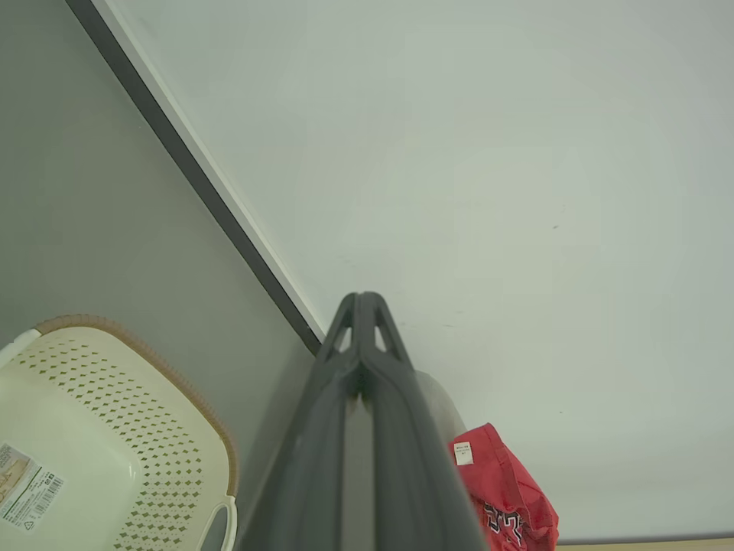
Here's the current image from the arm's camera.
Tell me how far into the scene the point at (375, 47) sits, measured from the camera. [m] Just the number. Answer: 0.524
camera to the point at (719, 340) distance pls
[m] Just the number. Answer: 0.756
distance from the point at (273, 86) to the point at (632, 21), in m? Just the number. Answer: 0.498
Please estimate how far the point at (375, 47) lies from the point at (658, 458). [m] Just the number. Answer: 1.280
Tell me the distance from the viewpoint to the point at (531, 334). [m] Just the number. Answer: 0.799
